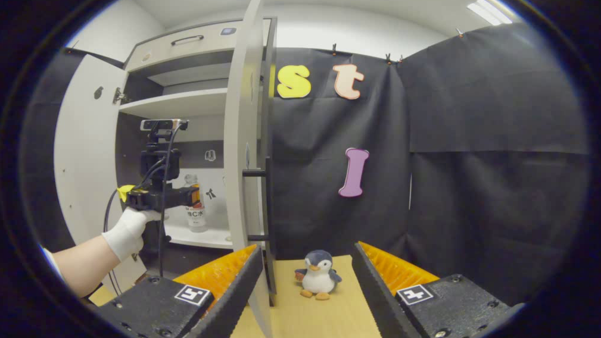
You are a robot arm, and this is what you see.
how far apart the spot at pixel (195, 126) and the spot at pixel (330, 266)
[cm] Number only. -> 78.7
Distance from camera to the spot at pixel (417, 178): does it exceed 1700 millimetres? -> no
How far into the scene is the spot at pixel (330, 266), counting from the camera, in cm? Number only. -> 61.5
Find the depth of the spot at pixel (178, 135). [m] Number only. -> 0.625
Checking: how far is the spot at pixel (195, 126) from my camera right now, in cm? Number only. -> 63.1
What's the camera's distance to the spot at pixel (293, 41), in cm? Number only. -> 98.7
